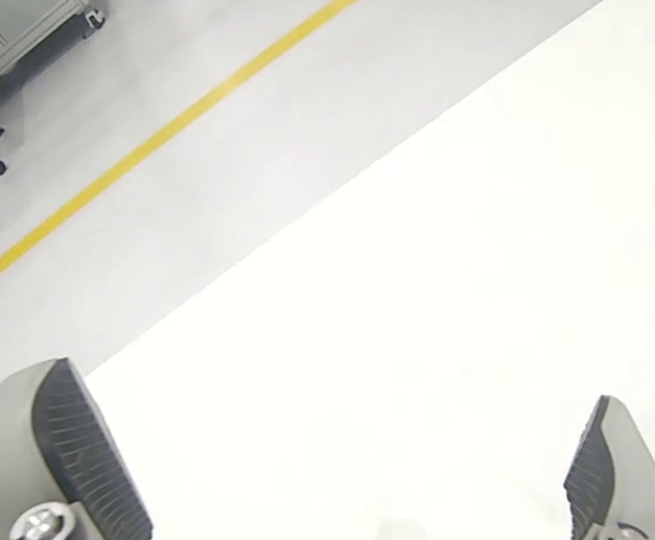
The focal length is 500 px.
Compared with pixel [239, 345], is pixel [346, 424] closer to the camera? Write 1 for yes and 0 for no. 1
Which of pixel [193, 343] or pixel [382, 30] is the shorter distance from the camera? Pixel [193, 343]
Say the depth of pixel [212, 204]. 64.6 inches
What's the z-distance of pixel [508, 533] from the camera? 8.7 inches
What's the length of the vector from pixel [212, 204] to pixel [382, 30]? 30.1 inches
